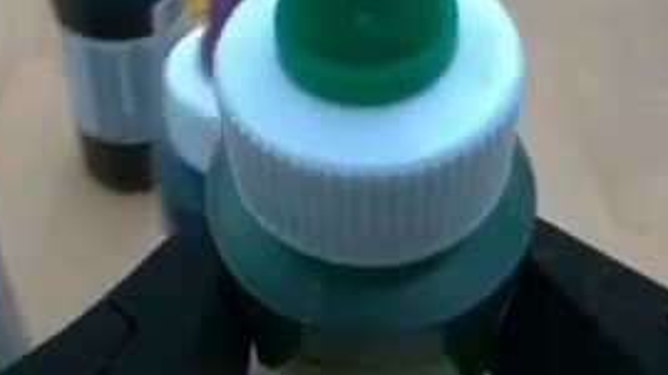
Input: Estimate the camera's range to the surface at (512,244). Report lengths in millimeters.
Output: 84
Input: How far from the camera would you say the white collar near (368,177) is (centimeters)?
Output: 6.8
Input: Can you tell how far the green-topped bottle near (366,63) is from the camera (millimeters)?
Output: 68
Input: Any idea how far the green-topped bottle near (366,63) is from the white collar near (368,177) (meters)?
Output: 0.010
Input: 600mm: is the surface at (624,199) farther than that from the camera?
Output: no
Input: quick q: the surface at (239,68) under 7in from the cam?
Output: yes
